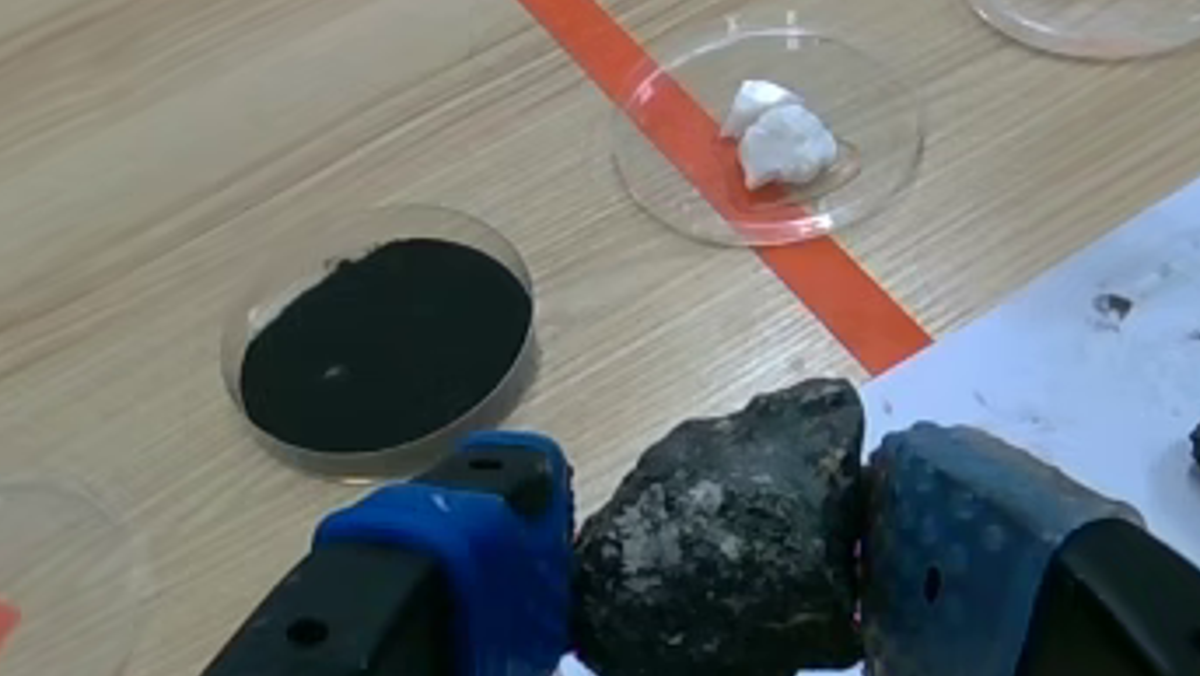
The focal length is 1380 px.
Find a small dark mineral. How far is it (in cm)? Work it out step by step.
Pixel: (715, 576)
Opposite edges: (579, 551), (855, 551)
Apparent size = 855 − 579 = 276 px
Real size ≈ 2.7 cm
Depth = focal length × real size ÷ apparent size = 1380 × 2.7 ÷ 276 = 13.5 cm
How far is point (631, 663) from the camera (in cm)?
13.6
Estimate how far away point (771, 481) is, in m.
0.133
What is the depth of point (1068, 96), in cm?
40.8
